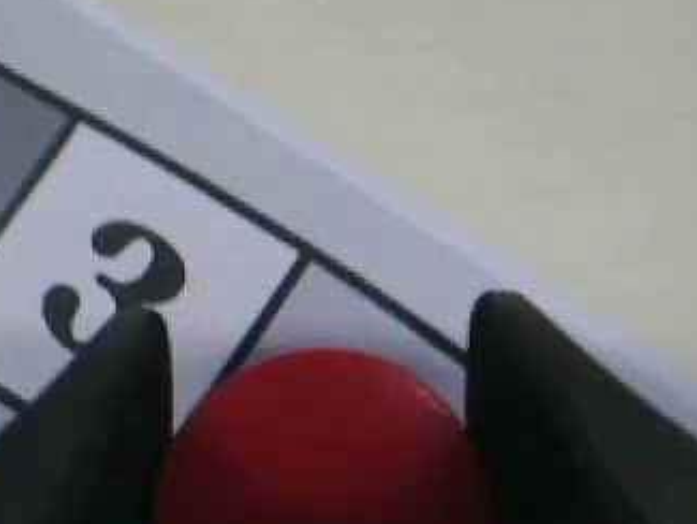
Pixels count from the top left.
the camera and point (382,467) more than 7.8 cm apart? Yes.
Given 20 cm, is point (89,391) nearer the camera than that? Yes.
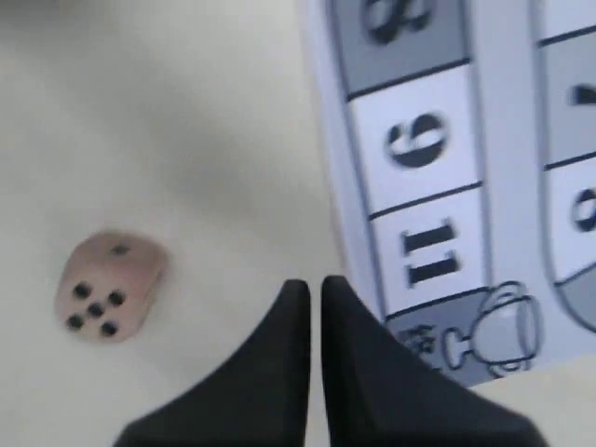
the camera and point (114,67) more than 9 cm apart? Yes.
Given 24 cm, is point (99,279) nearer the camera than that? Yes.
